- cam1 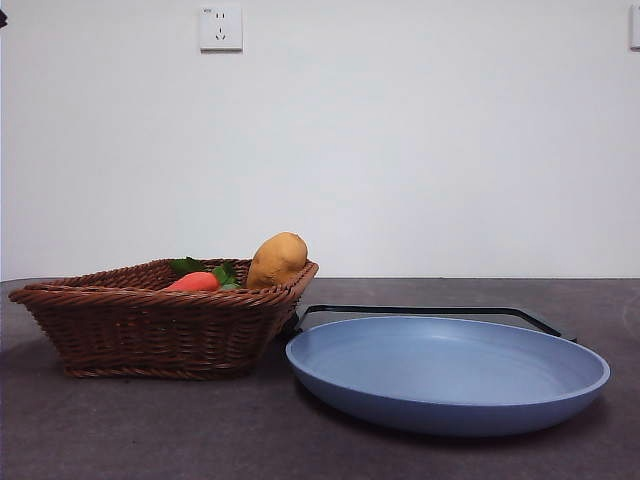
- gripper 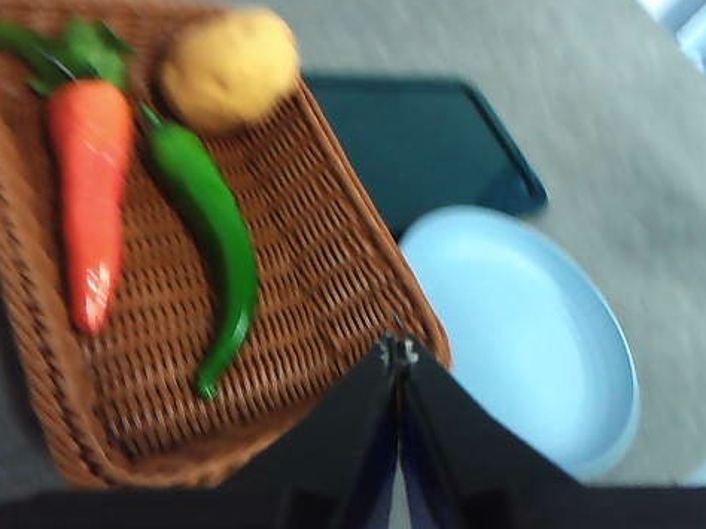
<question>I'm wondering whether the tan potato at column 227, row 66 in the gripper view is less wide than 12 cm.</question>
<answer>yes</answer>
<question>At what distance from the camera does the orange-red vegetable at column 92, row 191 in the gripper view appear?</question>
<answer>34.2 cm</answer>
